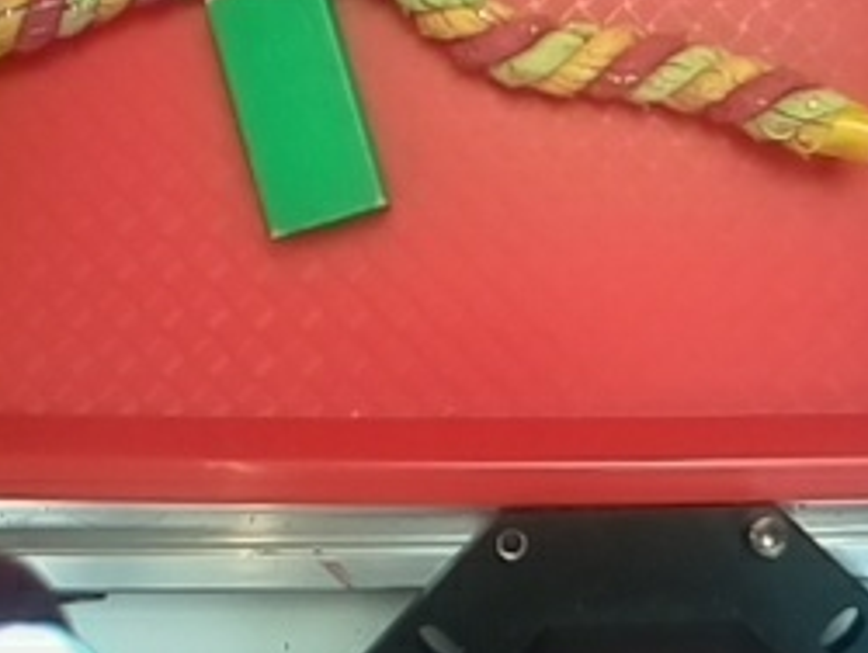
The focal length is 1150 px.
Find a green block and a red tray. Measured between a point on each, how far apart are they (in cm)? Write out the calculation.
Green block: at (296, 105), depth ≈ 26.7 cm
Red tray: at (536, 359), depth ≈ 27.7 cm
Offset across the image ≈ 8.2 cm
Depth offset = 27.7 - 26.7 = 1.0 cm
Distance = √(offset across the image² + depth offset²) = √(8.2² + 1.0²) = 8.3 cm
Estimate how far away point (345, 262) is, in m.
0.278
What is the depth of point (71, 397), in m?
0.275
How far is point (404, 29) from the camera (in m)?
0.283
